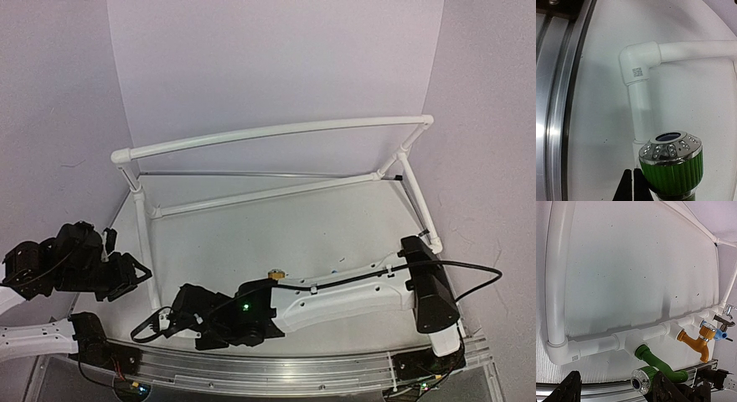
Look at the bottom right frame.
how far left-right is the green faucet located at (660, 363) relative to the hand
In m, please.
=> Right: 0.068 m.
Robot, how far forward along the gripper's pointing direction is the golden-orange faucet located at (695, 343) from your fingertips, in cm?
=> 17.2 cm.
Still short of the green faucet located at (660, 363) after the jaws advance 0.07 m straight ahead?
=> Yes.
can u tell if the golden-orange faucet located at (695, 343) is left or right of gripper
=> Right.
